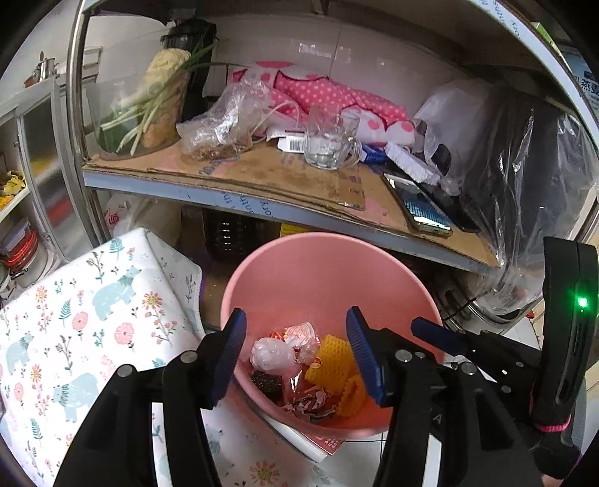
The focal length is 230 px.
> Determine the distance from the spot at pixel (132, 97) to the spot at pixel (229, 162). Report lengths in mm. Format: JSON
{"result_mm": 224}
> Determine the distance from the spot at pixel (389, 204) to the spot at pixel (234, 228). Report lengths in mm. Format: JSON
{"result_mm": 452}
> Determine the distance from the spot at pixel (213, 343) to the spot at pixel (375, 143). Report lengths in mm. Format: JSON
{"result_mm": 499}
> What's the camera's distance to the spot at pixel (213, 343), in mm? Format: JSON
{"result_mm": 86}
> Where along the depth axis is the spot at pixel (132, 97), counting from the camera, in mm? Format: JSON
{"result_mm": 239}
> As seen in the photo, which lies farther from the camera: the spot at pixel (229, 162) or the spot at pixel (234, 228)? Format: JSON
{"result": "spot at pixel (234, 228)"}
